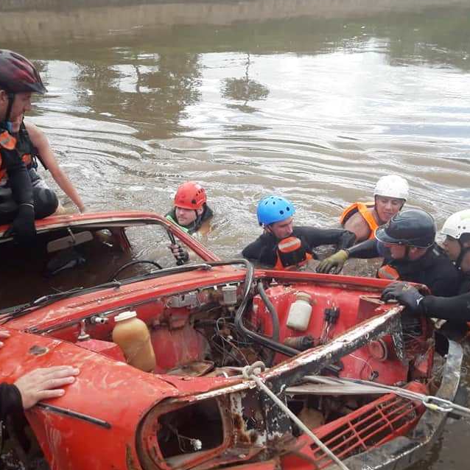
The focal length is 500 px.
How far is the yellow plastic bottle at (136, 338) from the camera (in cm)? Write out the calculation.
Edge pixels: (118, 314), (154, 370)
Physical size ≈ 41.1 cm
Size in pixels = sqrt((154 - 118)^2 + (370 - 314)^2) = 67 px
Depth = focal length * physical size / size in pixels = 500 * 41.1 / 67 = 306.7 cm
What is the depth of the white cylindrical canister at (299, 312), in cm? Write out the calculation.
Edge pixels: (305, 292), (294, 330)
Physical size ≈ 27.9 cm
Size in pixels = sqrt((305 - 294)^2 + (330 - 292)^2) = 40 px
Depth = focal length * physical size / size in pixels = 500 * 27.9 / 40 = 348.8 cm
